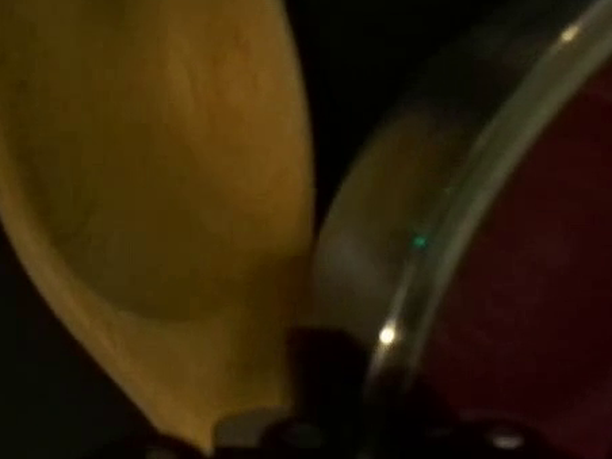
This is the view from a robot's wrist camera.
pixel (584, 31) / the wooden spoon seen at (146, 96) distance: 4 inches.
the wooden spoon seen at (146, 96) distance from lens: 8 inches.
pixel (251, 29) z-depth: 9 inches.
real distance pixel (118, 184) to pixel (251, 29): 2 inches.
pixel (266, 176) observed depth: 9 inches.
